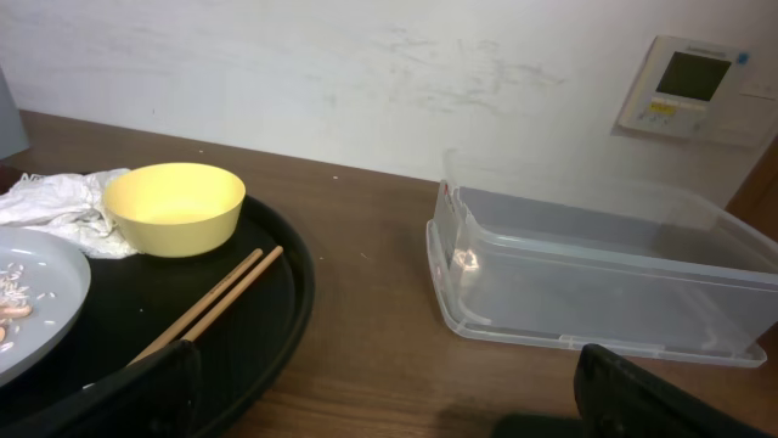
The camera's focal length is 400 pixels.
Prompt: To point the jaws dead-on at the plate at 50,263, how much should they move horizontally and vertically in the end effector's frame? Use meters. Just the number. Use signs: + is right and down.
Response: -0.273, 0.094

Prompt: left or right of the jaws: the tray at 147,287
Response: left

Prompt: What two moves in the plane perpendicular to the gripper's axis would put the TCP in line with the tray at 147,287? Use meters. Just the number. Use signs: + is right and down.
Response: -0.197, 0.116

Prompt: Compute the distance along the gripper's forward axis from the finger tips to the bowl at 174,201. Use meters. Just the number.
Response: 0.307

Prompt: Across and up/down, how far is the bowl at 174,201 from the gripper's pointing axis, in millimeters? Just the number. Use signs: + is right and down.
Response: -223, 84

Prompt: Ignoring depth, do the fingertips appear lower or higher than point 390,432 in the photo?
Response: higher

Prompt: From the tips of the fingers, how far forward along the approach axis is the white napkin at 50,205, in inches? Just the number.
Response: 9.4

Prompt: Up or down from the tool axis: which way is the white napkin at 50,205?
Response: down

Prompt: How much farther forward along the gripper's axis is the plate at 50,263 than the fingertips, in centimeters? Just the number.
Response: 19.9

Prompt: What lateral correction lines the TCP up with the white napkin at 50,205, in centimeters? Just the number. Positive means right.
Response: -29.3

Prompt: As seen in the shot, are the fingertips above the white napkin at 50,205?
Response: no

